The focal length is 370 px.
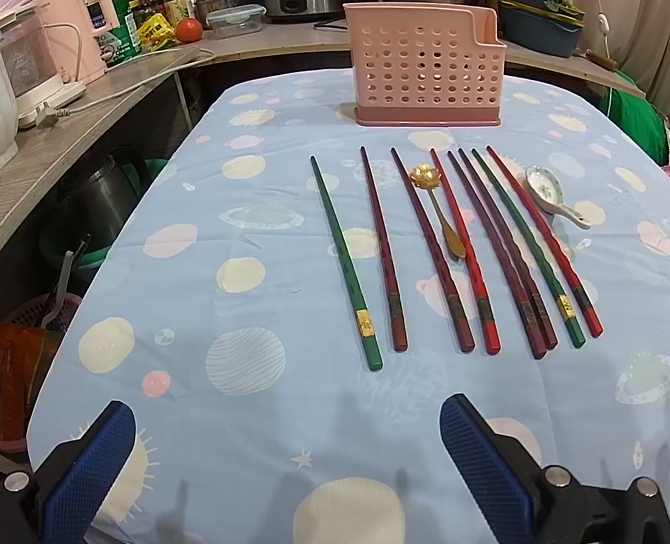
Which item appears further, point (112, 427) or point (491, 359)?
point (491, 359)

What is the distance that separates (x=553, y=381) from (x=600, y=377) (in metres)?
0.04

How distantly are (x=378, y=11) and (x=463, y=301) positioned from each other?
305 millimetres

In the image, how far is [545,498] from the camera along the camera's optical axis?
62 mm

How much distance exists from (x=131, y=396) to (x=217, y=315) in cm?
7.7

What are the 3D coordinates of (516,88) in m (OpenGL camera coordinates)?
(0.321, 0.313, -0.533)

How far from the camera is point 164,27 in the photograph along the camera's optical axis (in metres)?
0.81

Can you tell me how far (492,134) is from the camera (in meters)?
0.40

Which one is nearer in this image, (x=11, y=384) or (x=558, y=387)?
(x=558, y=387)

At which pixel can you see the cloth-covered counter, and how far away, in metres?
(223, 322), 0.230 metres

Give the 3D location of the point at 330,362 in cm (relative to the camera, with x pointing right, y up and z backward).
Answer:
(-0.2, -5.1, -20.8)

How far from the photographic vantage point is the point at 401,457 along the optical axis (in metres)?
0.17

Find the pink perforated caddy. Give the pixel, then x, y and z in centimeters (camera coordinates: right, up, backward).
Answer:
(426, 70), at (10.9, 22.5, -36.9)

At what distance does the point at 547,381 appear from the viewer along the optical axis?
0.620 feet

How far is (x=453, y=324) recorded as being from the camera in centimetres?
22.2

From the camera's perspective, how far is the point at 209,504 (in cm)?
15.0

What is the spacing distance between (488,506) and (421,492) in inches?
3.51

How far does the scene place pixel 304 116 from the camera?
0.45 m

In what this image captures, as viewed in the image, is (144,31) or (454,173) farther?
(144,31)
